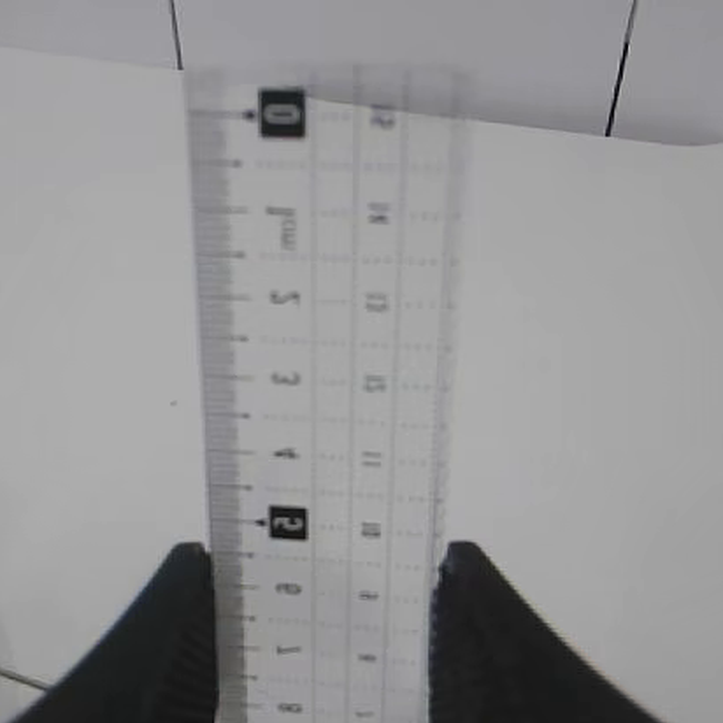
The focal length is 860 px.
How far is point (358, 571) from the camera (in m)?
0.115
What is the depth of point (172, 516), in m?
0.415
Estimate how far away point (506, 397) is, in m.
0.474
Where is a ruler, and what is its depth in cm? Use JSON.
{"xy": [327, 171], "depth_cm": 9.9}
